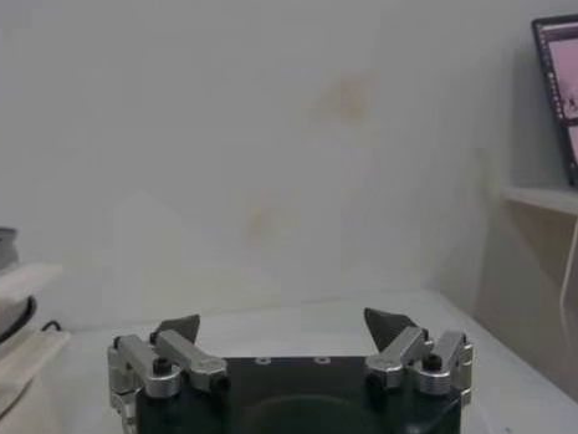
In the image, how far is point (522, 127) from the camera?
67.8 cm

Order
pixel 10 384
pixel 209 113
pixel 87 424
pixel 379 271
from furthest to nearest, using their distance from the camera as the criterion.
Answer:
pixel 379 271, pixel 209 113, pixel 87 424, pixel 10 384

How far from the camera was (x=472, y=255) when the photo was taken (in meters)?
0.71

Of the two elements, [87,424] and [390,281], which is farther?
[390,281]

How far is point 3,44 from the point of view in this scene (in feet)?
1.86

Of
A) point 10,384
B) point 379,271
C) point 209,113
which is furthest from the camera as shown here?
point 379,271

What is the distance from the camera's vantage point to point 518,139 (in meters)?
0.68

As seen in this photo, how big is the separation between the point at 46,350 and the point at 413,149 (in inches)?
22.31

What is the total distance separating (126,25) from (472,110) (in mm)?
544

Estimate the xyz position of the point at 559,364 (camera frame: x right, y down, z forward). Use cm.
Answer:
(48.7, 26.7, 75.6)

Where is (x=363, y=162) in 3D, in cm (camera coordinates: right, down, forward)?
(11.7, -8.6, 65.9)

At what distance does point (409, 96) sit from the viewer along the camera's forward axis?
650 millimetres

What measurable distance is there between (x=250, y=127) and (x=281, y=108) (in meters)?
0.06

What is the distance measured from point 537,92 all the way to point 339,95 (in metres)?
0.32

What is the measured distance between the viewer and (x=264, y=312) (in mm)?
663

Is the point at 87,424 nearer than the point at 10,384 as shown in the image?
No

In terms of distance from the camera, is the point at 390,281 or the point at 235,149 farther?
the point at 390,281

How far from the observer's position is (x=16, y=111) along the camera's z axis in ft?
1.92

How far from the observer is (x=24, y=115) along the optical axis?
587mm

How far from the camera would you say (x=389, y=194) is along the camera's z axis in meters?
0.67

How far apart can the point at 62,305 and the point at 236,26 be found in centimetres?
51.7

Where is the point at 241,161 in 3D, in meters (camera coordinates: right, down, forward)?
(-0.074, -0.087, 0.636)

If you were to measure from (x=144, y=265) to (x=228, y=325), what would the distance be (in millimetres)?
166
